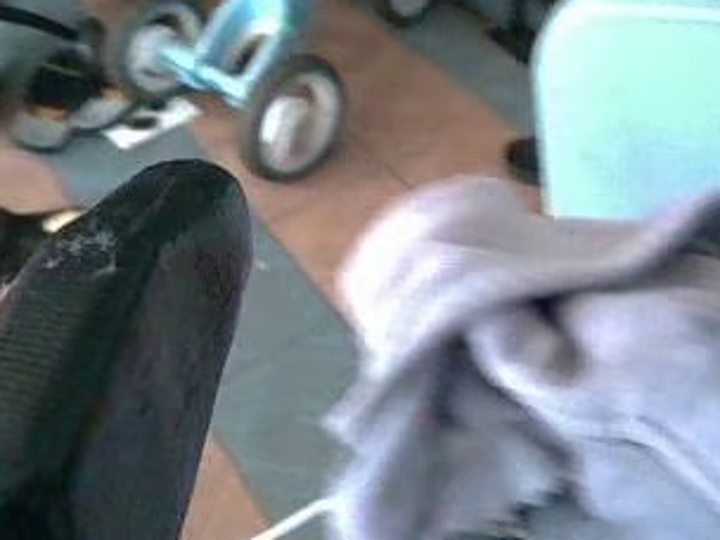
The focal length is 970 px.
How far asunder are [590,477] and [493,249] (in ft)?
0.19

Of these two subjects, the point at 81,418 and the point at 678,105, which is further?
the point at 678,105

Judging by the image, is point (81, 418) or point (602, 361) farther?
point (602, 361)

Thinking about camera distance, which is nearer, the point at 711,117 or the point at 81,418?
the point at 81,418

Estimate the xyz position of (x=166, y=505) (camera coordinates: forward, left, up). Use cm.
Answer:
(8.1, 1.5, -1.9)

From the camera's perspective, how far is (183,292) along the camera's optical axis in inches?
3.23

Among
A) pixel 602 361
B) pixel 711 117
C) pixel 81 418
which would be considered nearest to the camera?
pixel 81 418

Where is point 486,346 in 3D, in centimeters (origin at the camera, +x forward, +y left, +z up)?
(21.3, -2.8, -1.7)

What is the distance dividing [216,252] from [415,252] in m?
0.14

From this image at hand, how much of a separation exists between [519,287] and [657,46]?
223mm

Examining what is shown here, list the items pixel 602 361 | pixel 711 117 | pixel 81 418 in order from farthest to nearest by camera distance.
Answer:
pixel 711 117, pixel 602 361, pixel 81 418

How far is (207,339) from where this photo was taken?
3.59 inches

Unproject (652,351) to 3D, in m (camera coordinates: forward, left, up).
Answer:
(0.193, -0.059, -0.017)

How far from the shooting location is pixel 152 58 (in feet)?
4.35

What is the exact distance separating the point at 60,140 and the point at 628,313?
123.0 centimetres

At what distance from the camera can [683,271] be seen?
23.7 cm

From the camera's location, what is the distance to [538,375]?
0.668ft

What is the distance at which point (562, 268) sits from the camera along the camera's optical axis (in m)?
0.22

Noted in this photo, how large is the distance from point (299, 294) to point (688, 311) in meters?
0.94

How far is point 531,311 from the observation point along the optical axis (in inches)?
8.58

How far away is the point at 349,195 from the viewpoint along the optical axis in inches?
47.92

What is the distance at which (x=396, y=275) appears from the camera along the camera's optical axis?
0.764 ft

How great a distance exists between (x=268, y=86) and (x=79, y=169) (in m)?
0.32
